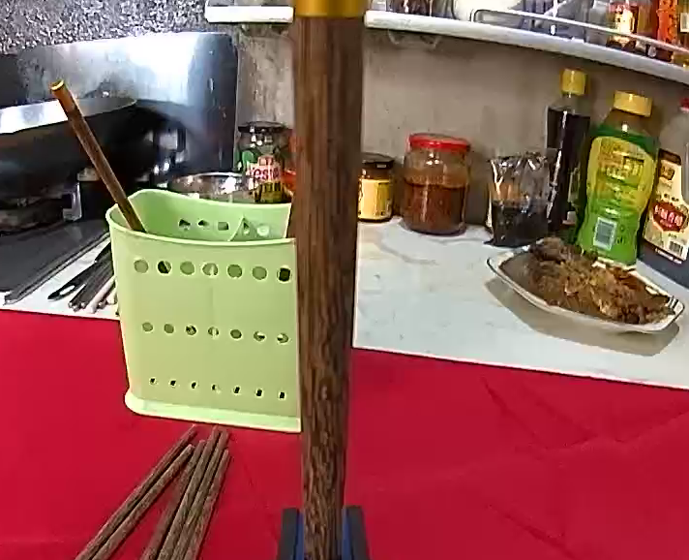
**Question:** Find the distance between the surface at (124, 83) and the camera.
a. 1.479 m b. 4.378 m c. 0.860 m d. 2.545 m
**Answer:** c. 0.860 m

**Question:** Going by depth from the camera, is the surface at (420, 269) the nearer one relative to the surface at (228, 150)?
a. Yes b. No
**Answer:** a. Yes

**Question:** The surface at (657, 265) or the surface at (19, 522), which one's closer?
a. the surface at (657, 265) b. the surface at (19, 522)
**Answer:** b. the surface at (19, 522)

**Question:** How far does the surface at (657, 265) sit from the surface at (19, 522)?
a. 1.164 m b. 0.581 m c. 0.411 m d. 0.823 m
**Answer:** d. 0.823 m

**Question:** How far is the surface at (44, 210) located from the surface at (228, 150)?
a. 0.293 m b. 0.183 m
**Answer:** a. 0.293 m

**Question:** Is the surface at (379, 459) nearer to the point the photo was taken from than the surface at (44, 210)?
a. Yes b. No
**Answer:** a. Yes

